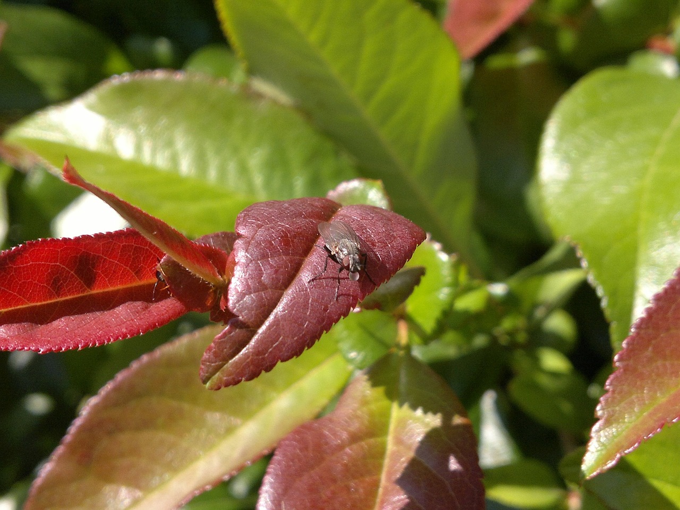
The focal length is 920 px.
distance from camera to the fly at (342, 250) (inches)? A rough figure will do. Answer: 4 in.
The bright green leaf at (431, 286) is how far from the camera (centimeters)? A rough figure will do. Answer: 12 cm.
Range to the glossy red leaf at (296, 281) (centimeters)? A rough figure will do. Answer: 9 cm.
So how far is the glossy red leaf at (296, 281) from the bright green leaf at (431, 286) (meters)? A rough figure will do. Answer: 0.03 m.
